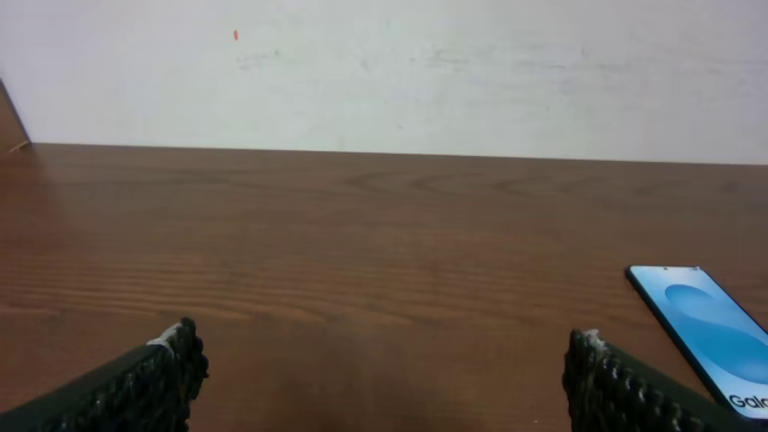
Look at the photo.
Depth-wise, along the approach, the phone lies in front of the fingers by 163 millimeters.
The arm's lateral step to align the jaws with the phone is 263 millimeters right.
